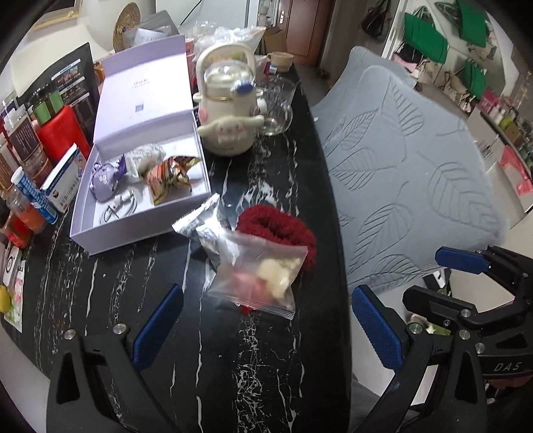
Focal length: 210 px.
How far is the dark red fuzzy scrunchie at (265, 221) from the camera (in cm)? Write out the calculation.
Actual span: about 9.9 cm
Edges: (244, 210), (316, 253)
Span in pixels = sqrt((316 - 244)^2 + (253 - 210)^2) = 84 px
Depth = focal length * actual span / span in pixels = 210 * 9.9 / 84 = 24.8 cm
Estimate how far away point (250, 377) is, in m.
0.187
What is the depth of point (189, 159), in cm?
28.2
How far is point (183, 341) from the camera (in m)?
0.200
